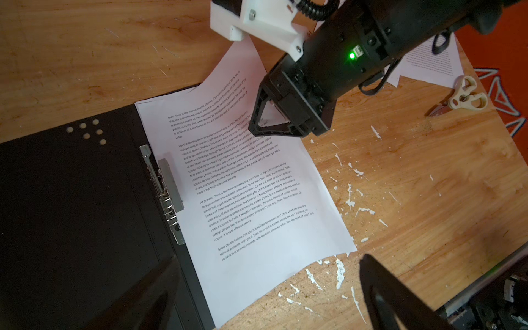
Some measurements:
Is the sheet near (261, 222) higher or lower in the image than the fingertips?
The sheet near (261, 222) is higher in the image.
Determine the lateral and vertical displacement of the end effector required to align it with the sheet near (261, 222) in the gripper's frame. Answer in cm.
It's 0.6 centimetres to the left and 11.3 centimetres down in the gripper's frame.
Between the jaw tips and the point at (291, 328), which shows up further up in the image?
In the image, the jaw tips appear further up.
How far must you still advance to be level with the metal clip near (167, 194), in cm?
14.7 centimetres from the fingertips.
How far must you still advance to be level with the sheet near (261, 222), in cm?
14.4 centimetres from the fingertips.
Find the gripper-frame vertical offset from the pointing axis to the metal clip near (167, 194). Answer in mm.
It's 66 millimetres down.
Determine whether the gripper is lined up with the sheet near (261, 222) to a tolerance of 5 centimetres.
nope
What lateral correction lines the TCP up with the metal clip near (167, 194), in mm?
Roughly 134 millimetres to the left.
